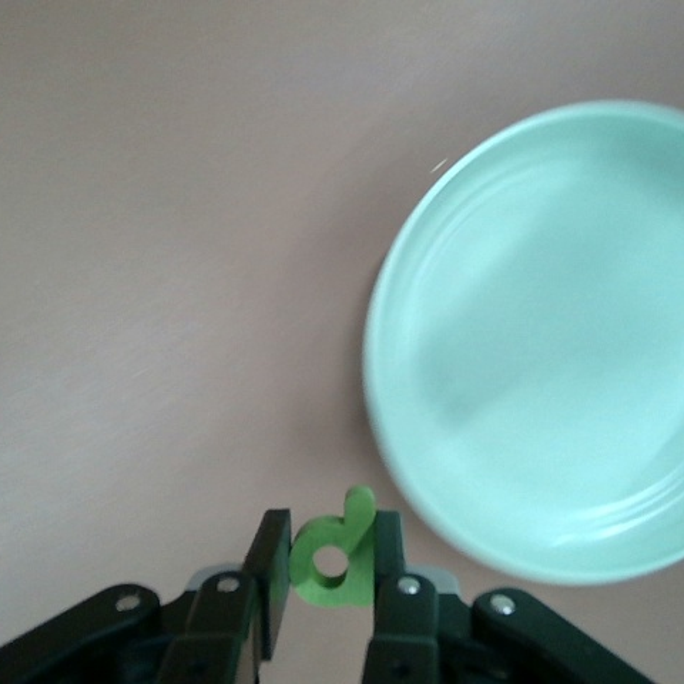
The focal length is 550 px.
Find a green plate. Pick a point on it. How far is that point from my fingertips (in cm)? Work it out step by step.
Where the fingertips would meet: at (334, 545), depth ~ 16.4 cm
Green plate: at (592, 337), depth ~ 24.7 cm
Forward = object depth - fingertip depth = 24.7 - 16.4 = 8.3 cm
Right of the fingertips ~ 11.0 cm
Down from the fingertips ~ -6.3 cm
Straight-line distance = sqrt(forward**2 + right**2 + down**2) = sqrt(8.3**2 + 11.0**2 + (-6.3)**2) = 15.2 cm
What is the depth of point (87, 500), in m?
0.238
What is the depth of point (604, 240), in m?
0.244
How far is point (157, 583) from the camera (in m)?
0.245
